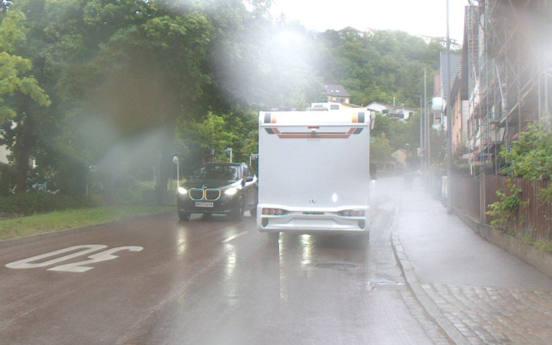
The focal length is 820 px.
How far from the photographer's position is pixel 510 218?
1470cm

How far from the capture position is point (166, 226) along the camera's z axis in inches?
838

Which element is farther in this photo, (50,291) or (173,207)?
(173,207)

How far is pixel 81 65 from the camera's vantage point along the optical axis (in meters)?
23.8

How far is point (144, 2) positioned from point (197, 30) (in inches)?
97.4

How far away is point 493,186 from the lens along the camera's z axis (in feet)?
53.9

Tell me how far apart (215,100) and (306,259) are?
19305 millimetres

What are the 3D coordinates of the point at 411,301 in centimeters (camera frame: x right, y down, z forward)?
(160, 146, 987)

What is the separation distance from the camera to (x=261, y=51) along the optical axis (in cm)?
3149

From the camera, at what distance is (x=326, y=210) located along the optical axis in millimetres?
15859

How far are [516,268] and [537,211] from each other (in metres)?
1.04

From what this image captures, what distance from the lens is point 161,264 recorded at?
1289 cm

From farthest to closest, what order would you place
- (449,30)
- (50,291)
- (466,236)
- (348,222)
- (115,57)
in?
(449,30) > (115,57) > (466,236) > (348,222) > (50,291)

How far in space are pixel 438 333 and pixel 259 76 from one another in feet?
85.0

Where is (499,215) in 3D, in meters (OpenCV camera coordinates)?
(4.21, 0.78, 15.79)

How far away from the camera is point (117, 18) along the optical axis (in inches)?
1006

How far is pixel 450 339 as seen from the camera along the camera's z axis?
304 inches

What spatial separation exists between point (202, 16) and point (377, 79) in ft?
28.8

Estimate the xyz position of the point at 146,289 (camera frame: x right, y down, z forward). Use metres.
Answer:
(-1.66, 1.42, 10.42)

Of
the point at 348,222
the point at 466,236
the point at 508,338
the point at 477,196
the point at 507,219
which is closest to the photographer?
the point at 508,338

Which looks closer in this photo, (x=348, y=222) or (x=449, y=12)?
(x=348, y=222)

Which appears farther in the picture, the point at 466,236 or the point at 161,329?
the point at 466,236

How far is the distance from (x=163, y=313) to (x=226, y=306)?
0.89 m
